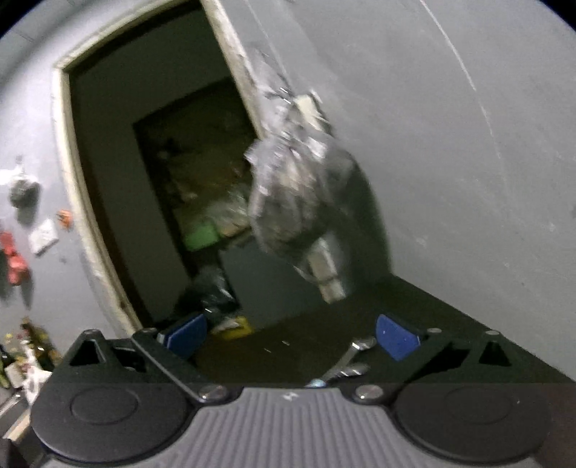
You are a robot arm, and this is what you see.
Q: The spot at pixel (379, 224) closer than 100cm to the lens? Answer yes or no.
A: Yes.
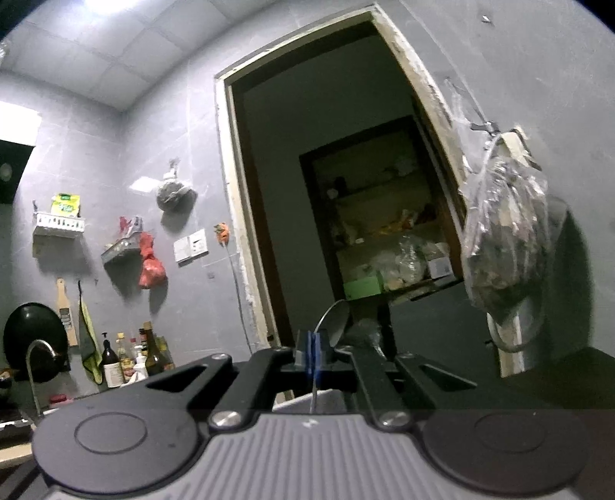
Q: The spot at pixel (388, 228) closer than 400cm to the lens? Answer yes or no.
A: Yes.
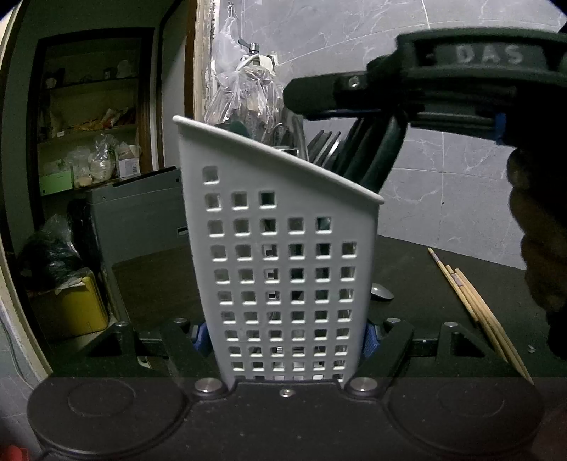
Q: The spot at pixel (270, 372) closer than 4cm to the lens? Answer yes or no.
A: No.
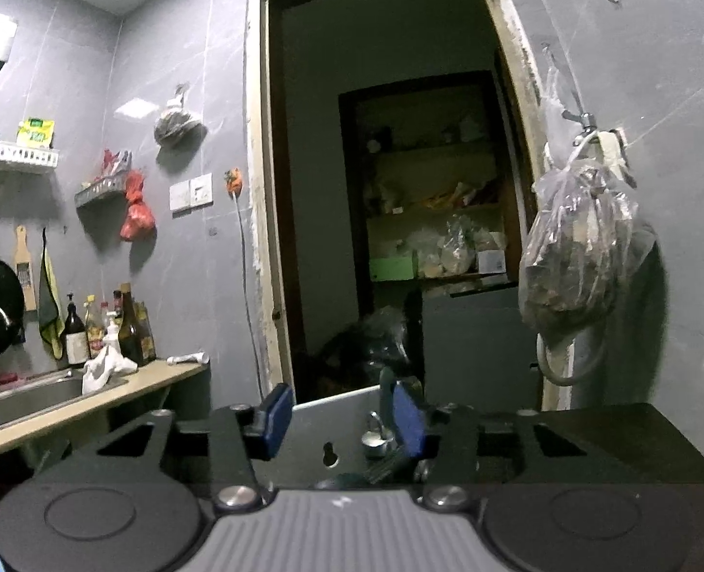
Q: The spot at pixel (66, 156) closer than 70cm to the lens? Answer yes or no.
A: No.
